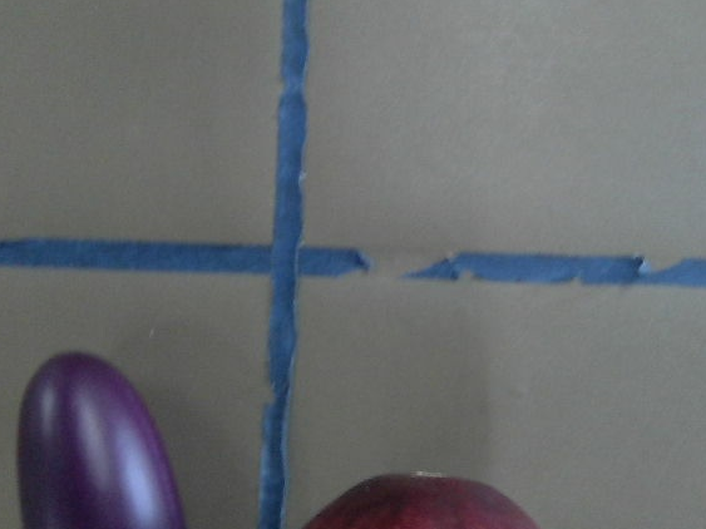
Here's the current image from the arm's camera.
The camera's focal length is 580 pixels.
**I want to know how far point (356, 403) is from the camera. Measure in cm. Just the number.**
19.2

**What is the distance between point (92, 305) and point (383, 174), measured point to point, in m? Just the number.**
0.107

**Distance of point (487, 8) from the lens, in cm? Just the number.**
21.0

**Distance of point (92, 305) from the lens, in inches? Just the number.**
7.7

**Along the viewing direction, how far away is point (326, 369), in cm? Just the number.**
19.4

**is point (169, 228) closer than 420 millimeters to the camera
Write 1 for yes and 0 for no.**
1

